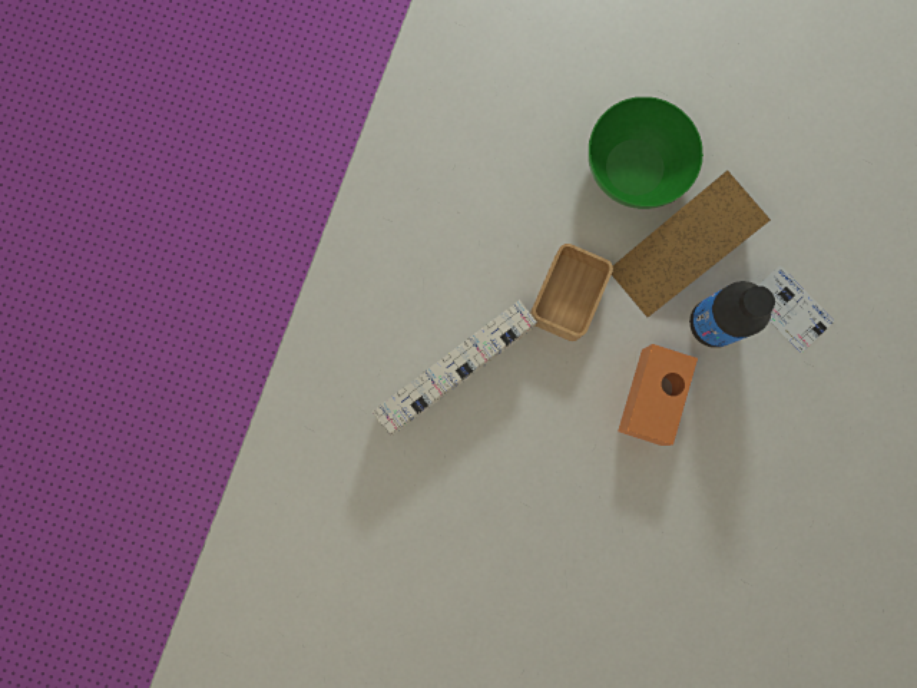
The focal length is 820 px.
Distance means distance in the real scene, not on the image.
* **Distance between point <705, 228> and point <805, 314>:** 156mm
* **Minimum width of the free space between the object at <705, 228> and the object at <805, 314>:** 47mm
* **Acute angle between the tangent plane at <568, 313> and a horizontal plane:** 0°
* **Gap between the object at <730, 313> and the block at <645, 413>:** 29mm
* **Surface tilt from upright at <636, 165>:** 90°
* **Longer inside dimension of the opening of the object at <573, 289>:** 83mm
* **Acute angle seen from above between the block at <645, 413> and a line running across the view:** 72°
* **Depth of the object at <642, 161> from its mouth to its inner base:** 50mm
